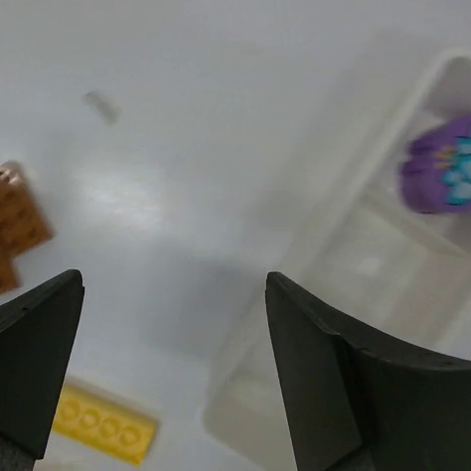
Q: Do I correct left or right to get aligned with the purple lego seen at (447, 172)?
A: right
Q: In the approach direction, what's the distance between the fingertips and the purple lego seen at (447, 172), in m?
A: about 0.105 meters
